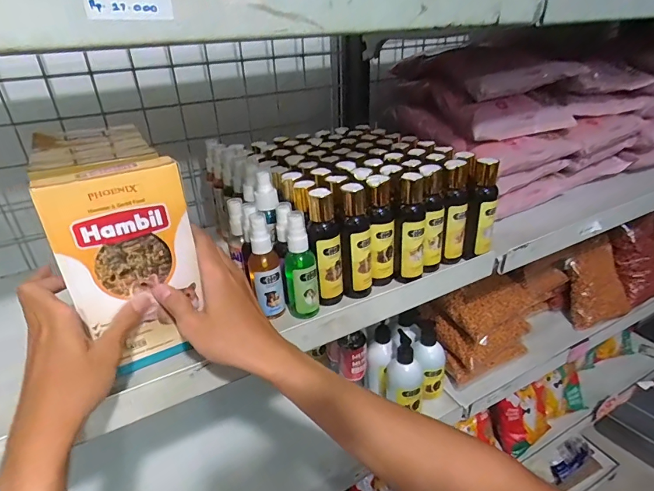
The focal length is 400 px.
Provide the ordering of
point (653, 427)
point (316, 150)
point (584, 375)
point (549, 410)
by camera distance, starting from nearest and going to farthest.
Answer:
point (316, 150)
point (549, 410)
point (584, 375)
point (653, 427)

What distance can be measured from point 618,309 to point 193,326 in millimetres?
855

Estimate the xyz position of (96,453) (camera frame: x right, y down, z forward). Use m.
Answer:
(-0.344, 0.311, 0.602)

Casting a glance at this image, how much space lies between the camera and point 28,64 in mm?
512

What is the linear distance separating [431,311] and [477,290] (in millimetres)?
92

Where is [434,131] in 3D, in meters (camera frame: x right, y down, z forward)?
(0.177, -0.188, 0.665)

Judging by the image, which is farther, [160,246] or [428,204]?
[428,204]

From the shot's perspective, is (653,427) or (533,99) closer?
(533,99)

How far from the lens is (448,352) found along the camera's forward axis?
0.726m

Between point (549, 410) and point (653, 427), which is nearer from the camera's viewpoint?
point (549, 410)

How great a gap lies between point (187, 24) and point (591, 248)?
88.1cm

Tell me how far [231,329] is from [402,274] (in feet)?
0.766

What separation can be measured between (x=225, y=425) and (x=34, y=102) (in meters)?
0.542

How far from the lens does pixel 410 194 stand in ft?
1.492

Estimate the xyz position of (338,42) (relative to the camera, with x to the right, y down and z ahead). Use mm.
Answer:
(19, -341, 678)

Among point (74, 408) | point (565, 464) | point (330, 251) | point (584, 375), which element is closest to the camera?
point (74, 408)

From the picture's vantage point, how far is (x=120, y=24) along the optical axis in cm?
25.1

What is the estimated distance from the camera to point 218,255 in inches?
14.55

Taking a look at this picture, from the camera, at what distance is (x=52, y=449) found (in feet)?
0.865

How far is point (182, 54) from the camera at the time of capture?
590mm

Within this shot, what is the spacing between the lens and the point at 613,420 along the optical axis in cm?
149.1

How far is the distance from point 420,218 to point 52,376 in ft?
1.225

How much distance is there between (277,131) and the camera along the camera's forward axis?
0.700 m
